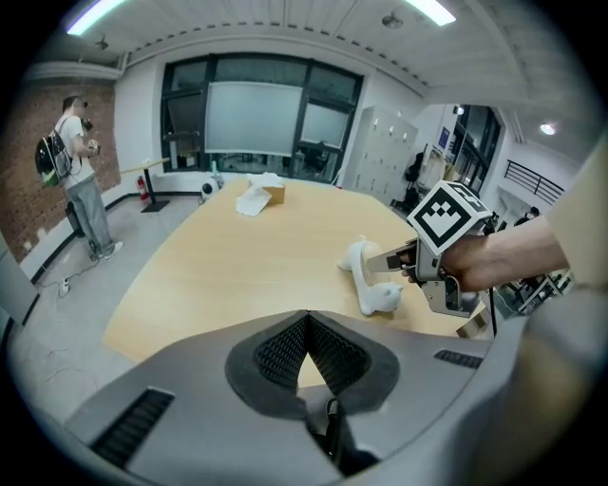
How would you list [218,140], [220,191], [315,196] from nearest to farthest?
[220,191] → [315,196] → [218,140]

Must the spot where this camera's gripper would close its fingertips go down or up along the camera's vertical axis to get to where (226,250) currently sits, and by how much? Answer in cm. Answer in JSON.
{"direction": "up", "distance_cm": 3.4}

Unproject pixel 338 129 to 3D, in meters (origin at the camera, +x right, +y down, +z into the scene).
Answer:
(0.573, -2.019, 2.155)

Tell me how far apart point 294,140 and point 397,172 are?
71.76 inches

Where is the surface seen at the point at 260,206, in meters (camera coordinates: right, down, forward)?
(-0.160, -0.123, 0.479)

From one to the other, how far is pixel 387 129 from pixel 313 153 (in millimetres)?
1315

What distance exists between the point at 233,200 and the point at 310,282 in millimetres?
452

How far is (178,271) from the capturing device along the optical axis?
0.23 metres

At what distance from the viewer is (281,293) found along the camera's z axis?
24.9cm

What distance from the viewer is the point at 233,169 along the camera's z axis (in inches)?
93.51

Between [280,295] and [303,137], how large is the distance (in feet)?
8.96

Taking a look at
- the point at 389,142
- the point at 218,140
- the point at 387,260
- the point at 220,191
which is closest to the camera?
the point at 387,260

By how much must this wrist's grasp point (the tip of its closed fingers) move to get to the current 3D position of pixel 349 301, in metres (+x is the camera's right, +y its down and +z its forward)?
(0.074, 0.063, 0.151)

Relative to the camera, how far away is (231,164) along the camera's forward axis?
231.2 cm

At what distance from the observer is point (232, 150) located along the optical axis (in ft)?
6.91

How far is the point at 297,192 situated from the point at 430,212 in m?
0.66

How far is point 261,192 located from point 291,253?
0.933ft

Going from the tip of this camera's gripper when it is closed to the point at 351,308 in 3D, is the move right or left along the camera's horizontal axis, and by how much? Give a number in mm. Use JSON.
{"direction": "right", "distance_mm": 75}

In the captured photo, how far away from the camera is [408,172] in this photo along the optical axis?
2.28 meters

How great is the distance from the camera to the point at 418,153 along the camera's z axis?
2.09 m

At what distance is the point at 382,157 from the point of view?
6.041 feet

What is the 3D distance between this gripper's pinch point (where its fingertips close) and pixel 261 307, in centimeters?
14.8

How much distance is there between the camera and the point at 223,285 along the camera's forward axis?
235 millimetres

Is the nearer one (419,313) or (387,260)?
(387,260)

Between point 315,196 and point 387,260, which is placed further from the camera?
point 315,196

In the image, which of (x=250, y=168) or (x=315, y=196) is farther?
(x=250, y=168)

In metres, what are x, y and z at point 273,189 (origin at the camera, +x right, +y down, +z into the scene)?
(-0.125, -0.195, 0.507)
